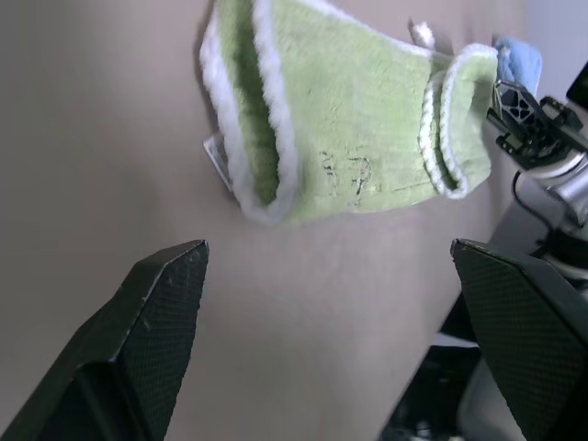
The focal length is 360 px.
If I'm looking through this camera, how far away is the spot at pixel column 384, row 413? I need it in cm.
24.7 cm
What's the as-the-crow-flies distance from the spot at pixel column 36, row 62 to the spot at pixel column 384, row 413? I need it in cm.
26.7 cm
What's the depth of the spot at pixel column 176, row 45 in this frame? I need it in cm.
13.1 cm
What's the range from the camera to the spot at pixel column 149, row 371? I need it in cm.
6.5 cm
